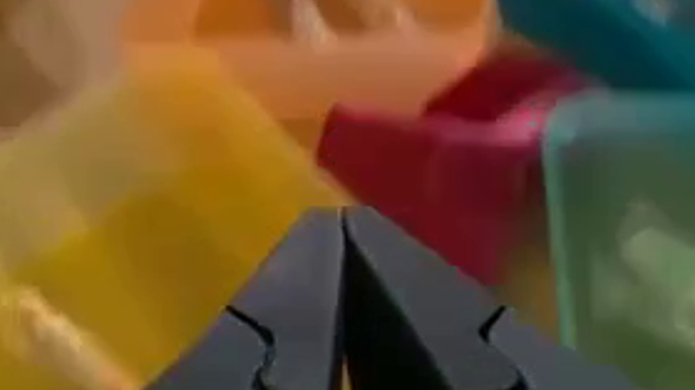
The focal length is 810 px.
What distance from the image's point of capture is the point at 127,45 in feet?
1.244

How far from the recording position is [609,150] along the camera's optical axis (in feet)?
1.082

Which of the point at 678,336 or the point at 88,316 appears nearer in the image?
the point at 678,336

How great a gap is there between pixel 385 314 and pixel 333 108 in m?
0.303

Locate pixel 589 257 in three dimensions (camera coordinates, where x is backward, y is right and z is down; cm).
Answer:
(-33.3, 9.5, 2.3)

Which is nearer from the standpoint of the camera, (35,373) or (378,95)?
(35,373)

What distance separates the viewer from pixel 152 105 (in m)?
0.389

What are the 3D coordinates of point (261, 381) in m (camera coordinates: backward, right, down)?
(-0.063, -0.007, 0.014)

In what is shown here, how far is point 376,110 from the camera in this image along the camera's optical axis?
0.365 m

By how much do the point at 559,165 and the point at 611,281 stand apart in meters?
0.051

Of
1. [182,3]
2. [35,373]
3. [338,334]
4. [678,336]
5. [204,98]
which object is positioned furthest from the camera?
[182,3]

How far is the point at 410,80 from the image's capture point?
386mm

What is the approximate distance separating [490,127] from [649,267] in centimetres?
8.0

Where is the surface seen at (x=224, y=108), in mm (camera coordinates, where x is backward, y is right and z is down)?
(-376, -59, -41)

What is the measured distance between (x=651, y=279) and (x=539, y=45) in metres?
0.154

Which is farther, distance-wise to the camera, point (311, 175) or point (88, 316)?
point (88, 316)

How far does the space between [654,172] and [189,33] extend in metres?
0.275

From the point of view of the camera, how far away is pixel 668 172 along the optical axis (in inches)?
13.18

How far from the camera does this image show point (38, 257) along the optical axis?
393 mm

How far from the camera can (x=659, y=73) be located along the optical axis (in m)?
0.371

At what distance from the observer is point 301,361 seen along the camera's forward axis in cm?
6.6

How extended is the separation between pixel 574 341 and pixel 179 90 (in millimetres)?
210

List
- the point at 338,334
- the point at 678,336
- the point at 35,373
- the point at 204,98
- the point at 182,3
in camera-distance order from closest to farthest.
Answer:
the point at 338,334
the point at 678,336
the point at 35,373
the point at 204,98
the point at 182,3
